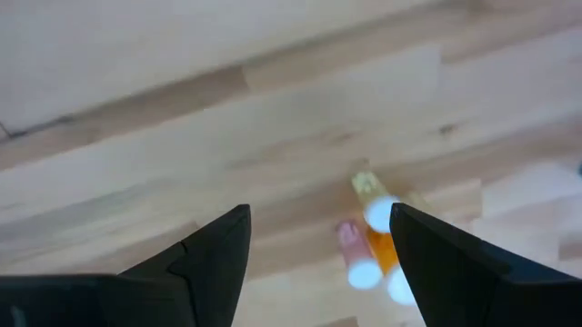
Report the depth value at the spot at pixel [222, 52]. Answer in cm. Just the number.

17.3

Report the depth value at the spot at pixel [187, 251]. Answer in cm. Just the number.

6.9

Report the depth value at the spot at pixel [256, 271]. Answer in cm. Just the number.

29.3

